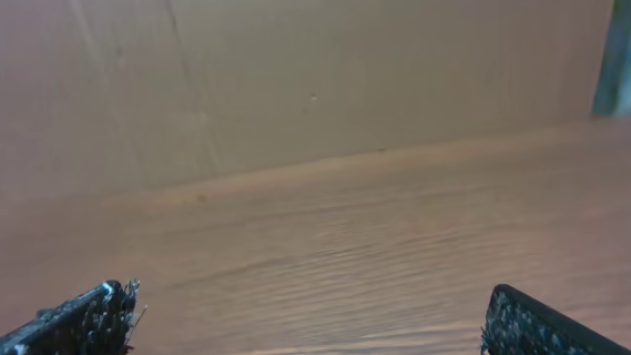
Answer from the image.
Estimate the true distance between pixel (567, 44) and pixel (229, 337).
65.8 cm
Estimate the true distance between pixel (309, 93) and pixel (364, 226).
26.2 cm
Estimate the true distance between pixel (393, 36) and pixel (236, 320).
46.6 cm
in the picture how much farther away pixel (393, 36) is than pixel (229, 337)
23.8 cm
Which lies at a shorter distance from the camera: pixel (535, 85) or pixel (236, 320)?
Pixel (236, 320)
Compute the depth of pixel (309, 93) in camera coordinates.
59.8 cm
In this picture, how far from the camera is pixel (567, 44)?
57.9 cm
